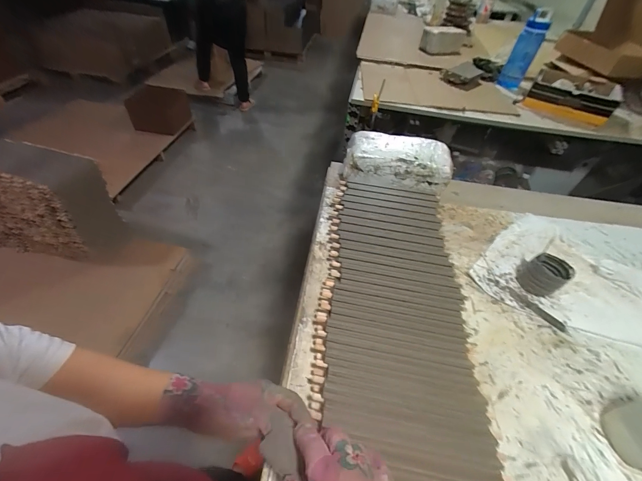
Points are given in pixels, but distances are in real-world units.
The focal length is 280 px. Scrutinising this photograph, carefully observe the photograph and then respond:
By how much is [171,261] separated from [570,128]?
1909 millimetres

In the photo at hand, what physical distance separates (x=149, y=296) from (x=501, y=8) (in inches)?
113.56

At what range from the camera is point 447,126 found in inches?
57.78

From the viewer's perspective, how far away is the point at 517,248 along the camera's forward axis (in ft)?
1.97

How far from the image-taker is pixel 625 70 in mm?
1263

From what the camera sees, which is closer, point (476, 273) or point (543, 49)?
point (476, 273)

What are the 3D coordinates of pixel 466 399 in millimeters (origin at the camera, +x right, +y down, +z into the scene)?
(183, 200, 359)

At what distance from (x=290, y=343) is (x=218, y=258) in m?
1.35

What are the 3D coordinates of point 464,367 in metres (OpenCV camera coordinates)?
(0.195, 0.173, 0.388)

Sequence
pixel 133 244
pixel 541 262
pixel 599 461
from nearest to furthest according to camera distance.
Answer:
1. pixel 599 461
2. pixel 541 262
3. pixel 133 244

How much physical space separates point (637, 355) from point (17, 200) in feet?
6.69

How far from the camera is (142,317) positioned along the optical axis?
1439 mm

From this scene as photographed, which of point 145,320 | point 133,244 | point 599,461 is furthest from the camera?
point 133,244

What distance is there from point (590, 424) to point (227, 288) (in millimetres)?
1500

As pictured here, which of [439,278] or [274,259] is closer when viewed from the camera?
[439,278]

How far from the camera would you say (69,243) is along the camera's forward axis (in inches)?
55.49

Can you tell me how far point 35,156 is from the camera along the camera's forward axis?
1.37m

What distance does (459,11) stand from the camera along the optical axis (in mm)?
1537

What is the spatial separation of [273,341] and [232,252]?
648 millimetres

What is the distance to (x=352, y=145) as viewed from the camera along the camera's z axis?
26.73 inches

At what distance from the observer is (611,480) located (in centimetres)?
36.2

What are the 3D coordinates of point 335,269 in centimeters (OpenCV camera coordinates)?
(2.6, 5.2, 50.8)

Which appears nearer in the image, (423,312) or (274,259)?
(423,312)
